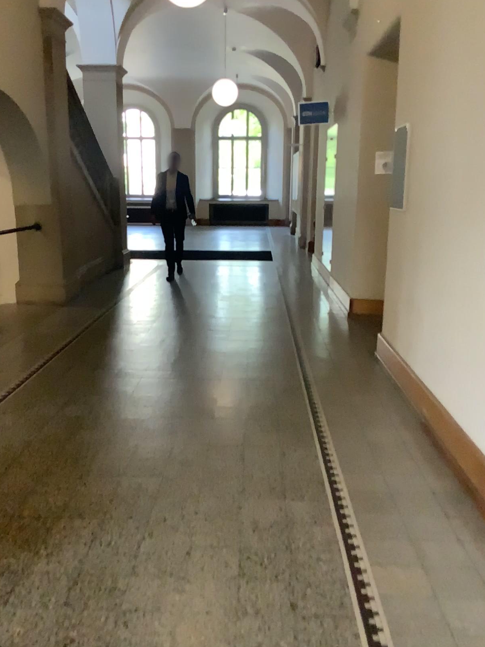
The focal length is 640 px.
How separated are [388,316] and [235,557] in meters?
2.89

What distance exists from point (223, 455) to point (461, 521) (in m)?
1.24

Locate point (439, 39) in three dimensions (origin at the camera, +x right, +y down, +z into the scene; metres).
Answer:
(1.16, -1.66, 3.73)

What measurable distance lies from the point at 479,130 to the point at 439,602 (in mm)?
2099

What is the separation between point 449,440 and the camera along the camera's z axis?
336cm

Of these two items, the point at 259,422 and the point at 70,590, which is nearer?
the point at 70,590

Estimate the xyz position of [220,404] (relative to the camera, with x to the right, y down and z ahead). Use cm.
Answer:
(-15, 54, 428)

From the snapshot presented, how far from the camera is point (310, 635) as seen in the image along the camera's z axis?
2.10 meters

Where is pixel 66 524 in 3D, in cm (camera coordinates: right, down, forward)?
(-75, 86, 274)

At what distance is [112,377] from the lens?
4.79 metres

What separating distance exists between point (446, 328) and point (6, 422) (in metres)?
2.67

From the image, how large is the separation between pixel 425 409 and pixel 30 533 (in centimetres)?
236

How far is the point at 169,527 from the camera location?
274 centimetres

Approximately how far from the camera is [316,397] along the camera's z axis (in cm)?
444

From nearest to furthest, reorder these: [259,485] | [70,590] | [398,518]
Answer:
1. [70,590]
2. [398,518]
3. [259,485]

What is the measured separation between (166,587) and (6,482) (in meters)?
1.19

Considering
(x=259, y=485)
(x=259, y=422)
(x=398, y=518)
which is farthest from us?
(x=259, y=422)

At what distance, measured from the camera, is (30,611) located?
2183 millimetres

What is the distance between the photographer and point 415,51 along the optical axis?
436cm

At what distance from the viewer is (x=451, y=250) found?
3.47 m

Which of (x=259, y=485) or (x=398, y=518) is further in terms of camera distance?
(x=259, y=485)

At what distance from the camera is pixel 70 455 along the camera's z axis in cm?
343
